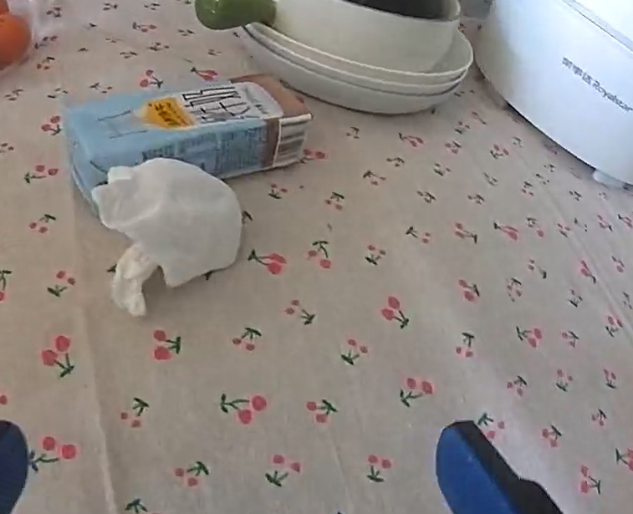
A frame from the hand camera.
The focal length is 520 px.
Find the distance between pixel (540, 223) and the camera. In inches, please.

12.6

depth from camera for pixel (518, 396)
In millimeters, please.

225

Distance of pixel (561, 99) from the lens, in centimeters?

35.9

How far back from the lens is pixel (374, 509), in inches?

7.2

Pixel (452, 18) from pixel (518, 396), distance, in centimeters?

23.2

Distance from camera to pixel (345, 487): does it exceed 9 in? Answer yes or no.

No.

